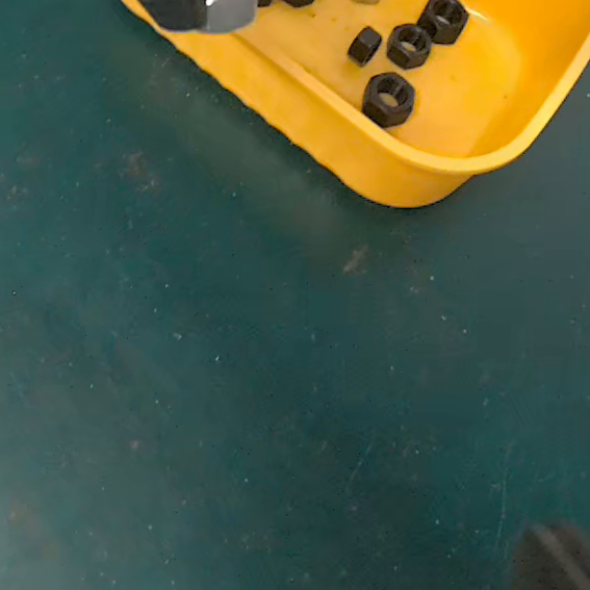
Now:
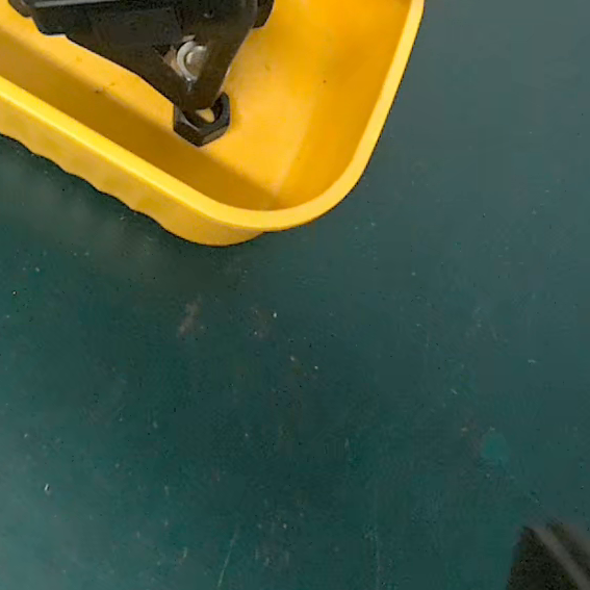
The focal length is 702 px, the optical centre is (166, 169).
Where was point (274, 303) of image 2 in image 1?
[433, 270]
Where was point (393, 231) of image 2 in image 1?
[558, 238]
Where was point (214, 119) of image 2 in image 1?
[397, 104]
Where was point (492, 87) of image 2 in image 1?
out of view
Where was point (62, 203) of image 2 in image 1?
[262, 151]
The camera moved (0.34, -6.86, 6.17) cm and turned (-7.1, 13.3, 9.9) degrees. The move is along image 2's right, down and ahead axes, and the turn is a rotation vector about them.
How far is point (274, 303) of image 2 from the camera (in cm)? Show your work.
In image 1: (433, 270)
Lens distortion: small, but non-square pixels can throw off triangulation
Depth by eye: about 30.5 cm
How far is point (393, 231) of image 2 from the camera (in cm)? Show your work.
In image 1: (558, 238)
Lens distortion: small
Corrected for the turn = (558, 238) rotated by (7.1, -13.3, -9.9) degrees = (365, 100)
Shift in y = 100 - 231 = -131 px
Pixels from centre = 100 - 169 = -69 px
Depth = (focal length * move down - pixels from centre * move ahead) / shift = (702 * (-6.86) - (-69) * 6.17) / (-131) = (-4815.72 - (-425.73)) / (-131) = -4389.99 / (-131) = 33.5 cm
